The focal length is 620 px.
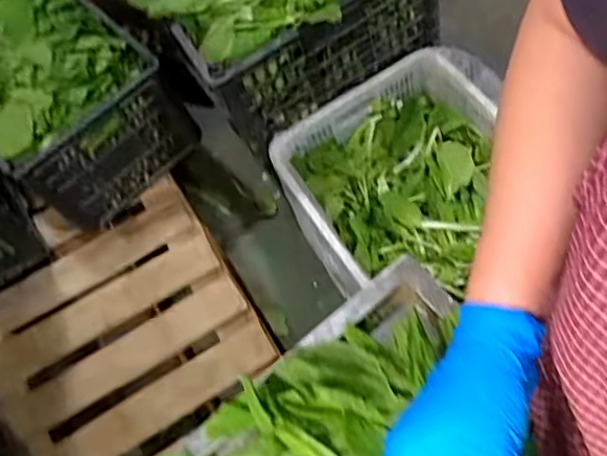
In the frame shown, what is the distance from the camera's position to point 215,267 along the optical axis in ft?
4.353

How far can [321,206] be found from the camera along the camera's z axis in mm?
1206

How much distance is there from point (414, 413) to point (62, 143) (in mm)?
1023

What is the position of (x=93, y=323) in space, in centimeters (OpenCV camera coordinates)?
(-41.4, 19.4, 134.5)

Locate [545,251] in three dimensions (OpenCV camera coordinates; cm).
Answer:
(14.7, 1.4, 35.4)

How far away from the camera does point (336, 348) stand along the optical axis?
0.521 metres

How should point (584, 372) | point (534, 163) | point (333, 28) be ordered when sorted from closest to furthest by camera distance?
point (584, 372), point (534, 163), point (333, 28)

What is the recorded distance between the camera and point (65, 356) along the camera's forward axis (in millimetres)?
1338

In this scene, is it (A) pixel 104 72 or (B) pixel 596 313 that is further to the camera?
(A) pixel 104 72

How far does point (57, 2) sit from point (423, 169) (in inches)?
31.89

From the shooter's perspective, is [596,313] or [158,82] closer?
[596,313]

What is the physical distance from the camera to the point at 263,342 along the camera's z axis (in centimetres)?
123.1

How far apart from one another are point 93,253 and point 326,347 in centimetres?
97.6

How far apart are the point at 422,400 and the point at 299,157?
0.908 meters

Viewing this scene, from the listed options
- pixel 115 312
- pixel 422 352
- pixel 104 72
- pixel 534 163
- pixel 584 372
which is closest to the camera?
pixel 584 372

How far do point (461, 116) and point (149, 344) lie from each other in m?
0.778

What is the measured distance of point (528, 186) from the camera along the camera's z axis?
0.378 meters

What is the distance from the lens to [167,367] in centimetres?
126.2

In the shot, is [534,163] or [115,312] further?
[115,312]

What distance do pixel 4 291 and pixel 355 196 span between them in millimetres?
755

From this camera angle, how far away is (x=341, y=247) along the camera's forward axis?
1.156m

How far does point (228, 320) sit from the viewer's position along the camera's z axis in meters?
1.286

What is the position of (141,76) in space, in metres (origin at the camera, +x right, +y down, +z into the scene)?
(-0.299, -0.290, 1.248)
